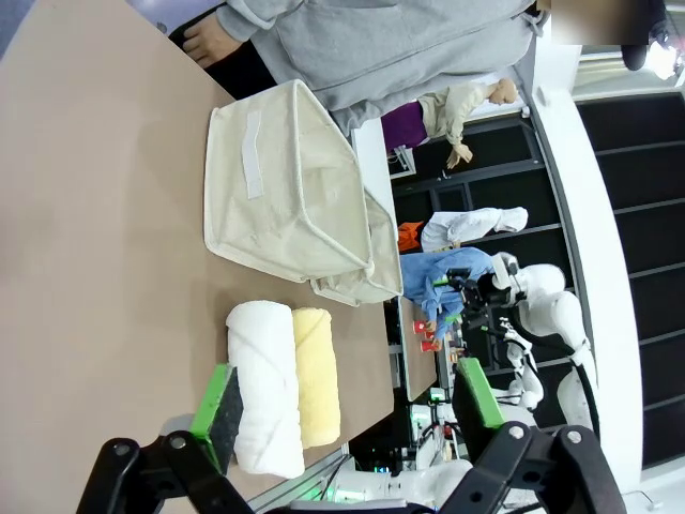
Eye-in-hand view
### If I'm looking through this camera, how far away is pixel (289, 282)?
25.7 inches

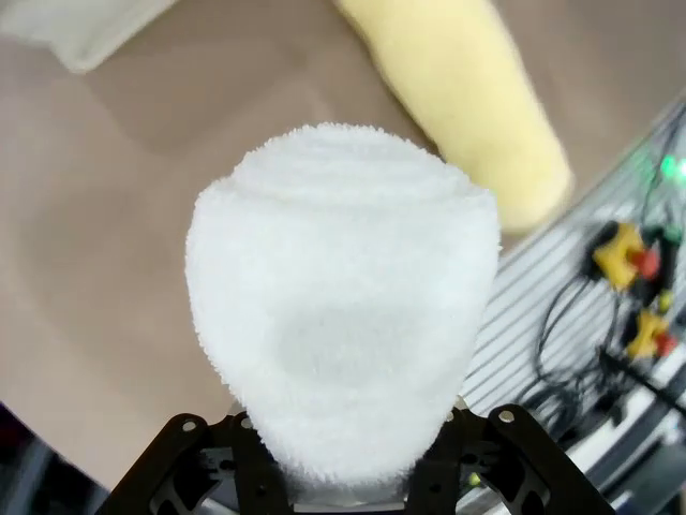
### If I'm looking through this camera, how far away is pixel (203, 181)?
10.0 inches

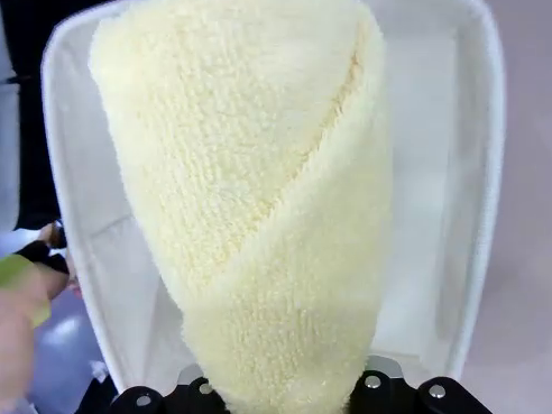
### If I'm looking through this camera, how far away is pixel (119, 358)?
10.6 inches

